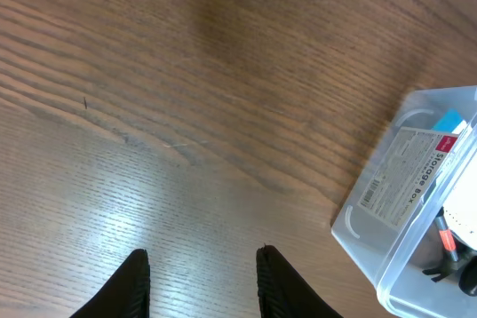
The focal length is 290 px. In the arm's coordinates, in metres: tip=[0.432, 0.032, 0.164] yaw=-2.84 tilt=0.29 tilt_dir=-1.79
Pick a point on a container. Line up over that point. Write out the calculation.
Container: pixel (392, 245)
Spot straight below the gripper: (189, 157)
Offset right in the image: about 0.142 m
Offset up in the image: about -0.051 m
Image right, in the arm's axes = (cos(yaw), sin(yaw)) = (cos(-2.84), sin(-2.84)) = (-0.955, -0.297)
Image up, in the arm's axes = (-sin(yaw), cos(yaw)) = (0.297, -0.955)
Move = offset right * image right + offset up * image up = 0.142 * (-0.955, -0.297) + (-0.051) * (0.297, -0.955) = (-0.151, 0.007) m
Goal = tip + move = (0.432, 0.032) + (-0.151, 0.007) = (0.281, 0.039) m
Distance to move = sqrt((-0.151)^2 + 0.007^2) = 0.151 m
Already lined up (within 0.02 m)? 0.151 >= 0.02, so no
